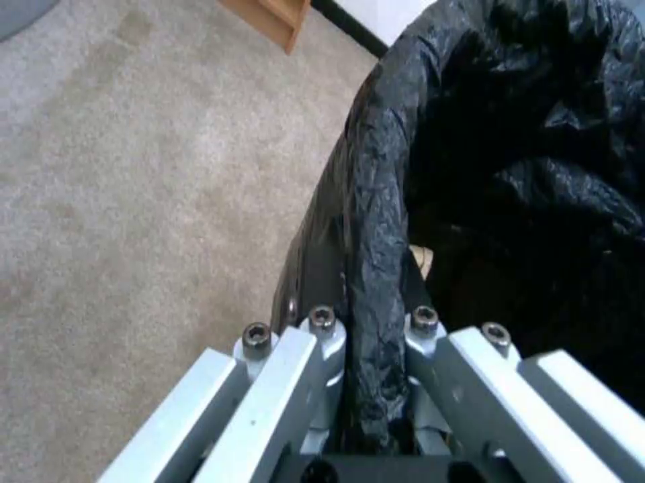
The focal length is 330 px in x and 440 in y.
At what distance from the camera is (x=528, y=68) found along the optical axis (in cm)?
15.9

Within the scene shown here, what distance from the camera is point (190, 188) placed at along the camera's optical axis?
1.718ft

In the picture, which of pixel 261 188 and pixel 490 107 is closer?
pixel 490 107

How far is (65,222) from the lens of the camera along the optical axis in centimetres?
40.5

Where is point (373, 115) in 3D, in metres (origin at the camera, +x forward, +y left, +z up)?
(0.108, -0.017, 0.031)

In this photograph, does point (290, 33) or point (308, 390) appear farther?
point (290, 33)

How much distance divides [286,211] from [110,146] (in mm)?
285

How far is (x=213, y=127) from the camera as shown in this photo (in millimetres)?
610

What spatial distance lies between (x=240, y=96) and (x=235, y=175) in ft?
0.588

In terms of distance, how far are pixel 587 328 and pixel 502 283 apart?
53 mm

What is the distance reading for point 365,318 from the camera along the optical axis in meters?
0.087

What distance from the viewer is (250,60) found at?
0.774 meters

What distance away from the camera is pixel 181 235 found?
478 millimetres

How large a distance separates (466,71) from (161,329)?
15.57 inches

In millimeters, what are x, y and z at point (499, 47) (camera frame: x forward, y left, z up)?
(151, -81, 67)

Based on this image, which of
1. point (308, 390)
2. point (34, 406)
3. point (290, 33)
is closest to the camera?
point (308, 390)

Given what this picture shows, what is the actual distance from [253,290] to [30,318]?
0.839ft

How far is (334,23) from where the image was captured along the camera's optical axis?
1.138 m

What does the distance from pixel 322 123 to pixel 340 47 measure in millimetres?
370

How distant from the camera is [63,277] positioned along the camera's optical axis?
0.377m

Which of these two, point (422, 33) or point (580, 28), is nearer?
point (422, 33)

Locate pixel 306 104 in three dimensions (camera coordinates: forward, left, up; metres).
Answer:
(0.811, 0.042, 0.251)

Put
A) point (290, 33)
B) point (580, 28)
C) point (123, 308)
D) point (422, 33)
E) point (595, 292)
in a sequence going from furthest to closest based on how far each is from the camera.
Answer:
point (290, 33), point (123, 308), point (595, 292), point (580, 28), point (422, 33)
